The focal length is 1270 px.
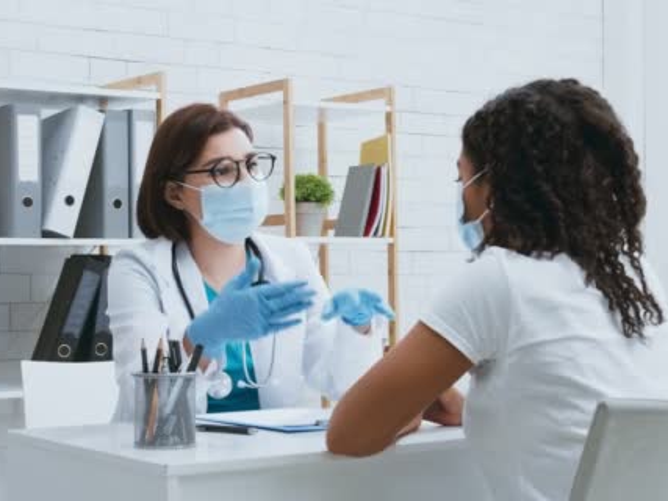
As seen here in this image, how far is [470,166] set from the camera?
5.94ft

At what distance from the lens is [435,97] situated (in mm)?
4328

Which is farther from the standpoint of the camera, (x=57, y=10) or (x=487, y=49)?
(x=487, y=49)

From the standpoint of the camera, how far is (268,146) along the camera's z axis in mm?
3951

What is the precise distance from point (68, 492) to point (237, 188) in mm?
899

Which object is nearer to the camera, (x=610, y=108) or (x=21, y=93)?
(x=610, y=108)

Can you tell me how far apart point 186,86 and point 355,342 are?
1701mm

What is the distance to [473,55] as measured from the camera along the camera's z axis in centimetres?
444

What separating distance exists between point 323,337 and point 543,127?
98 centimetres

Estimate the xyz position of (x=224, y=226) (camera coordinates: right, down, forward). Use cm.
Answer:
(-22, -5, 252)

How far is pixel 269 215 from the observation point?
3892mm

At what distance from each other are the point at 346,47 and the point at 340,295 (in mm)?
2045

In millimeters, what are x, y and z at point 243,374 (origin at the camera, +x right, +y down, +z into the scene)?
(-175, 240, 2457)

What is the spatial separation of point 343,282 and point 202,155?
5.22 feet

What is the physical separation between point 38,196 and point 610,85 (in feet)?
7.79

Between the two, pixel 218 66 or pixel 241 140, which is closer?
pixel 241 140

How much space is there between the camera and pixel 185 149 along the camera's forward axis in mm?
2537

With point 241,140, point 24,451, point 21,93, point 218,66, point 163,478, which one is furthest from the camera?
point 218,66

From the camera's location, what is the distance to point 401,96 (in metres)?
4.26

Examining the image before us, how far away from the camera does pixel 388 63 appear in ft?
13.9

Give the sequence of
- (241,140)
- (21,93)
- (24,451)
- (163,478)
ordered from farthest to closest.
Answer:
1. (21,93)
2. (241,140)
3. (24,451)
4. (163,478)

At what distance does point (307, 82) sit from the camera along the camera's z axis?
4035mm

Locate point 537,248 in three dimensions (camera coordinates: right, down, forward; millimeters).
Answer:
(271, -3, 1694)
